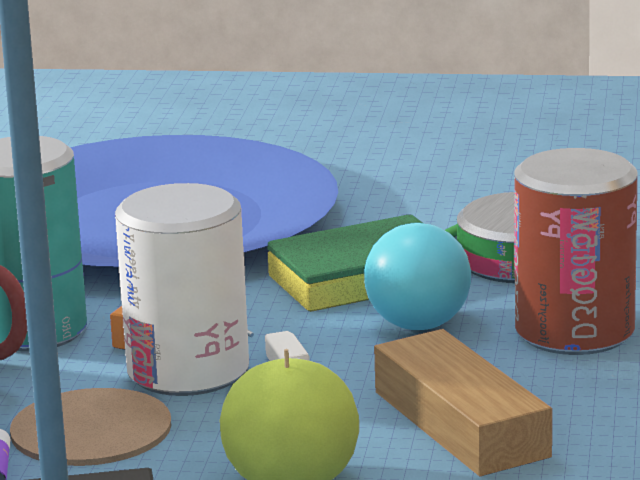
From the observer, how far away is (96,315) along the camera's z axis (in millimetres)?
1491

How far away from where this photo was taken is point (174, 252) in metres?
1.34

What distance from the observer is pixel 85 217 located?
1643mm

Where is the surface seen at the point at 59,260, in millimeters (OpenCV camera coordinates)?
(-160, 13, 1425)

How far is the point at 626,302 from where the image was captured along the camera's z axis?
1407 mm

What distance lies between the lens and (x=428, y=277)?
4.635 feet

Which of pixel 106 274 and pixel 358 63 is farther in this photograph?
pixel 358 63

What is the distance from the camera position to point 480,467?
126.4 cm

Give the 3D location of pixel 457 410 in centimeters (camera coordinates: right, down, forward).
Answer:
(7.6, 9.4, 127.5)

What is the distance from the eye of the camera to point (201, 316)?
135.4cm

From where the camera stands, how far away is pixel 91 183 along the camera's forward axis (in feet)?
5.57

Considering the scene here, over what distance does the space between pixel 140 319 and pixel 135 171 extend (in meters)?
0.37

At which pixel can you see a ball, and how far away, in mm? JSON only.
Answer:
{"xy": [417, 276], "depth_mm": 1412}

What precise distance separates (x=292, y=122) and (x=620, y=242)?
0.50m

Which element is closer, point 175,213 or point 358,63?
point 175,213

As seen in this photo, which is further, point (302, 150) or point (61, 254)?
point (302, 150)

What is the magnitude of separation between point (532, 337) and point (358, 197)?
0.29m

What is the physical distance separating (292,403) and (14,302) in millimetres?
224
